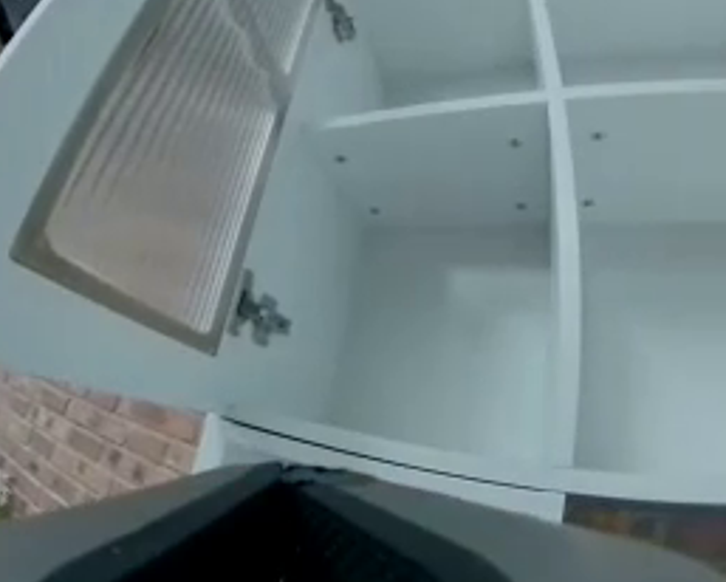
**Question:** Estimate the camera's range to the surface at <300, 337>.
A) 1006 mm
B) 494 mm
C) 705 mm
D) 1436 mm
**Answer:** B)

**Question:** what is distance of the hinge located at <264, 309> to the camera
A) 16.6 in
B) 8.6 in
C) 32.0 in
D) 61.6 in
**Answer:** A)

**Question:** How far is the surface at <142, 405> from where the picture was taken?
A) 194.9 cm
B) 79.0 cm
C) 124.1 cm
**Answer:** B)

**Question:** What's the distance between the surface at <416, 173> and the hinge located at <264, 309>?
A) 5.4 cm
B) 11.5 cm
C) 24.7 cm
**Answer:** C)

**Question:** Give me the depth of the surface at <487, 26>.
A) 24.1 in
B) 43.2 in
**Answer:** A)

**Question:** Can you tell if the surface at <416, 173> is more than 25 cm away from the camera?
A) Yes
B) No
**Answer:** A)

